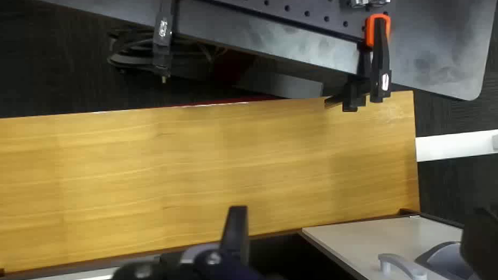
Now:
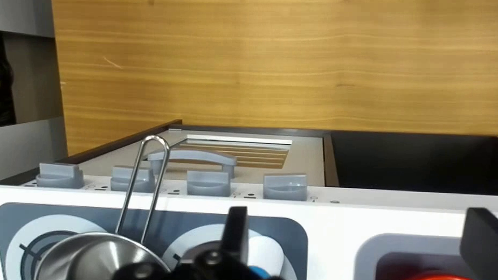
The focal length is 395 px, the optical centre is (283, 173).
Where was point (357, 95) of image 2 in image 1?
[182, 214]
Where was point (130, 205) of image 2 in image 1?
out of view
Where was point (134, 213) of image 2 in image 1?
out of view
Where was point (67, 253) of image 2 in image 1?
out of view
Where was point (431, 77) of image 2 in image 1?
[242, 189]
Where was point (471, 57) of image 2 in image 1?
[270, 170]
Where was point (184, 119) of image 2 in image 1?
[6, 267]
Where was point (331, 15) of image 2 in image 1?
[146, 150]
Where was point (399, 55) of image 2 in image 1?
[212, 176]
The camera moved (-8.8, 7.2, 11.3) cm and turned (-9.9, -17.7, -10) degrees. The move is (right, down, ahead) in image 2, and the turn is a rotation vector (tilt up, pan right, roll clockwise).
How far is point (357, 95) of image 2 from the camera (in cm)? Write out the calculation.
In image 1: (182, 214)
Lens distortion: small
Corrected for the turn = (182, 214) rotated by (9.9, 17.7, 10) degrees = (306, 138)
Shift in x = 306 - 357 = -51 px
Pixels from centre = 306 - 283 = 23 px
Depth = (focal length * move right - pixels from centre * move ahead) / shift = (395 * (-8.8) - 23 * 11.3) / (-51) = (-3476 - 259.9) / (-51) = -3735.9 / (-51) = 73.3 cm
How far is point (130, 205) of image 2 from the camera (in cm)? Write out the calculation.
In image 1: out of view, so can't triangulate
Estimated depth ≈ 30.2 cm
